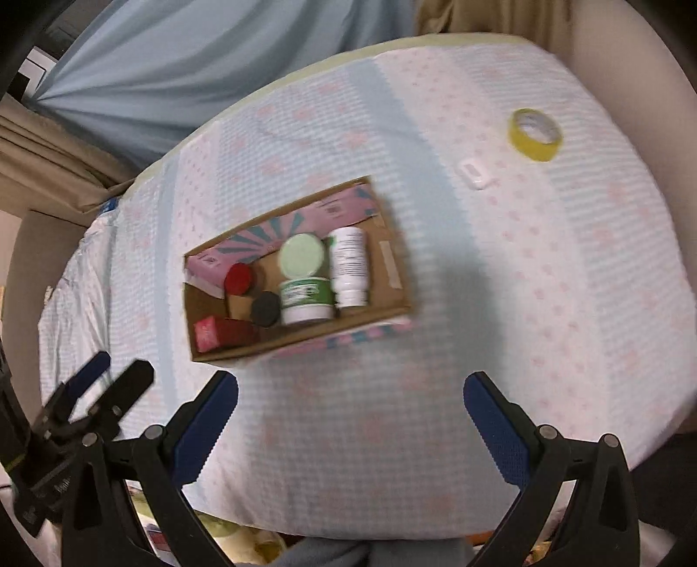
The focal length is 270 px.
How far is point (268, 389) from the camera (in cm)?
38.3
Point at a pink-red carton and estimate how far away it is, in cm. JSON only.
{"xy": [218, 334], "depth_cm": 30.8}
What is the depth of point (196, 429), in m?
0.070
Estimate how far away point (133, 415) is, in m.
0.480
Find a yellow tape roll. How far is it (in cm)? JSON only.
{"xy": [535, 134], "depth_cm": 31.2}
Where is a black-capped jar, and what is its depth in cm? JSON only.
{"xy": [265, 309], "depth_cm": 35.9}
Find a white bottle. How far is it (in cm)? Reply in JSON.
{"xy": [349, 266], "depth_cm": 32.9}
